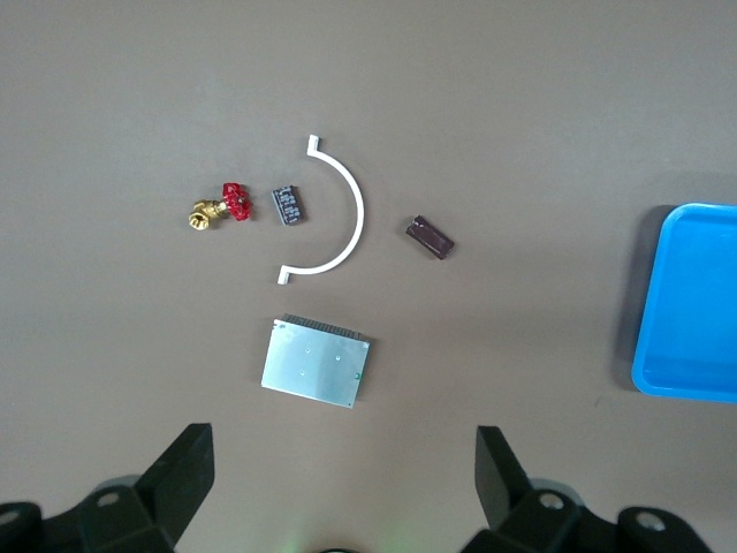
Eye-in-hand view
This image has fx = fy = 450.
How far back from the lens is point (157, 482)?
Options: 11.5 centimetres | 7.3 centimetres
11.5 centimetres
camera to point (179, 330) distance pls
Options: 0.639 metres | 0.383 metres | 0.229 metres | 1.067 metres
0.639 metres
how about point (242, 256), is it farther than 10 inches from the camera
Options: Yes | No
Yes
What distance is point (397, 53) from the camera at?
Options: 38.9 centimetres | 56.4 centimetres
56.4 centimetres
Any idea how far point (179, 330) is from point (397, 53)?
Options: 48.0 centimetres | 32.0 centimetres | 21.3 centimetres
48.0 centimetres
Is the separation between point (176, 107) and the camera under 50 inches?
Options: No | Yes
Yes
